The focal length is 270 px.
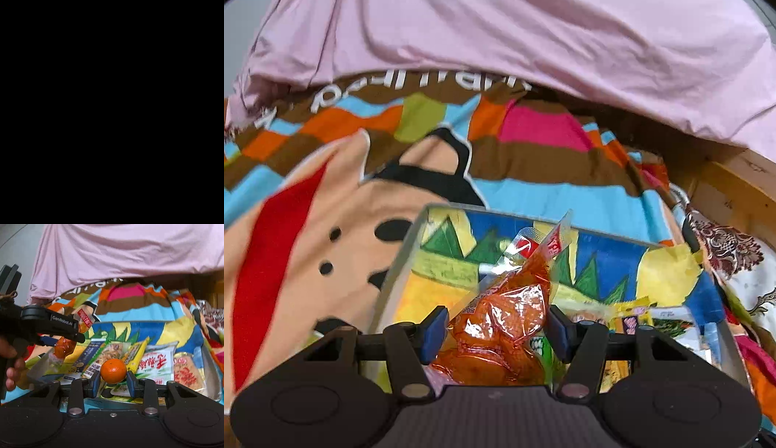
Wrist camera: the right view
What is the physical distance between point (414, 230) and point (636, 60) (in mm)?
480

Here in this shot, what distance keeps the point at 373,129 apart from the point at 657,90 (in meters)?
0.493

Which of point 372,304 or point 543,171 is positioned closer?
point 372,304

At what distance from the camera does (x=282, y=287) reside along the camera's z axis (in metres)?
0.179

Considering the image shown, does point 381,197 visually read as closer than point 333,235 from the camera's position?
No

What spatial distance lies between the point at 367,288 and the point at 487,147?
0.229m

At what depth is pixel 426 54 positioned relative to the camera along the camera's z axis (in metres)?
0.403

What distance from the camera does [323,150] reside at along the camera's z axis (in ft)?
0.876

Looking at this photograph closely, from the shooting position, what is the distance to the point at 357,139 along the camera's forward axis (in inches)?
10.97

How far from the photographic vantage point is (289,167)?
23.7 centimetres

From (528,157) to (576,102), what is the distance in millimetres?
217

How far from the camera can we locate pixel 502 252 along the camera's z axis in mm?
289

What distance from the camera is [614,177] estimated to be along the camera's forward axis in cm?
37.3

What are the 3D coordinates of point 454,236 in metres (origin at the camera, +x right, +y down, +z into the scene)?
(-0.049, 0.014, 0.291)

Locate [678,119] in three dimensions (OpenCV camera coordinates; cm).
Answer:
(35.2, -21.5, 42.3)

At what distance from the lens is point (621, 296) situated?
27.2cm

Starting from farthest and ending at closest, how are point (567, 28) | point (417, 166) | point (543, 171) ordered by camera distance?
point (567, 28) → point (543, 171) → point (417, 166)

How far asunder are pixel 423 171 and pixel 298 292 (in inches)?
7.59

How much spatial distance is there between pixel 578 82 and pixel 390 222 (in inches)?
15.33

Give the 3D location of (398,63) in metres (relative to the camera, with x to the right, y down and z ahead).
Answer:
(-0.182, -0.297, 0.411)

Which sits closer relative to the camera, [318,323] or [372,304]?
[318,323]

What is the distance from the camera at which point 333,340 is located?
7.2 cm

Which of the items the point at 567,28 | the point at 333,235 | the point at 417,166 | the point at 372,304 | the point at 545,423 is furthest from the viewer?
the point at 567,28
